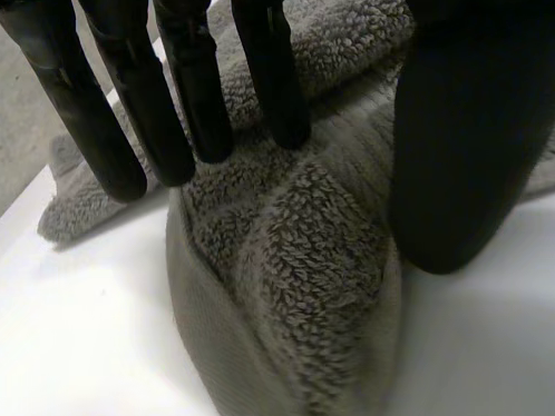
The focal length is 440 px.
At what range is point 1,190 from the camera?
49.8cm

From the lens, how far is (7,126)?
49.9 cm

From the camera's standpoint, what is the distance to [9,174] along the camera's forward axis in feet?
1.650

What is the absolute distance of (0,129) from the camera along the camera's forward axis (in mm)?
495

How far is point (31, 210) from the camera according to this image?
0.409 m

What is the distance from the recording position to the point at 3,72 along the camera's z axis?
49.5 cm

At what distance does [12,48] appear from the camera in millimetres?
500
